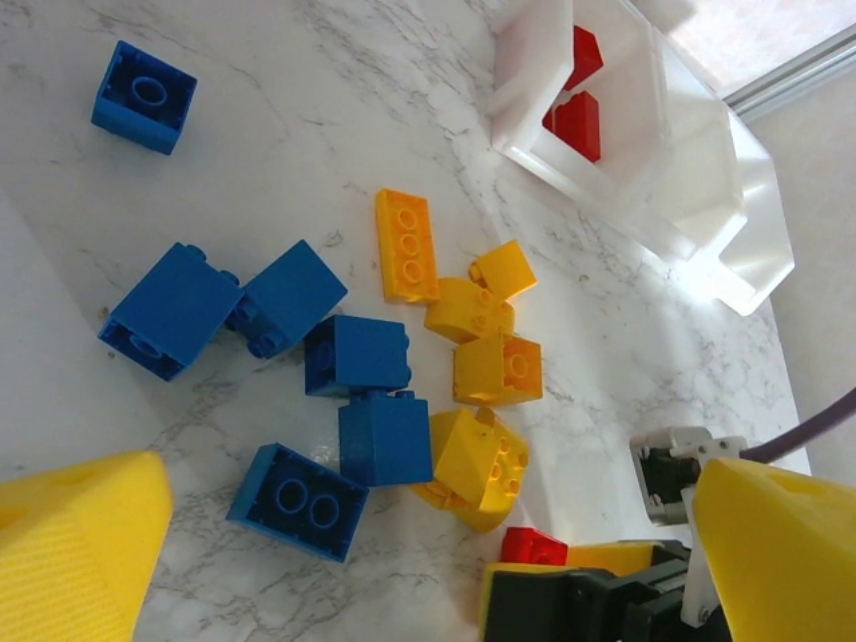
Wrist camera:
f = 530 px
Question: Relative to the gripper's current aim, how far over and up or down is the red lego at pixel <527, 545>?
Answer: 5 cm right, 17 cm down

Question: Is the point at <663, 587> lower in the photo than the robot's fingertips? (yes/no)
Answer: yes

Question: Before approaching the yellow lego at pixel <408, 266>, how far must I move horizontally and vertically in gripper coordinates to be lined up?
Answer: 1 cm left, 5 cm down

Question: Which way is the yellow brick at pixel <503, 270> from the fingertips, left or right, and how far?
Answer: 4 cm right

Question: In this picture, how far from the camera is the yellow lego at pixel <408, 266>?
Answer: 30 cm

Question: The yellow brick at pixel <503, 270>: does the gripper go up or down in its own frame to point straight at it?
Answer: down

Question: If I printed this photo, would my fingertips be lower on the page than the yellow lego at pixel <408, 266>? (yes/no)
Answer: yes

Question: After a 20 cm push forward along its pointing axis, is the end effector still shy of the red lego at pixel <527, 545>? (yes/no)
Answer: no

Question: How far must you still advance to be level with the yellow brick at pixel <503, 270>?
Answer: 23 cm

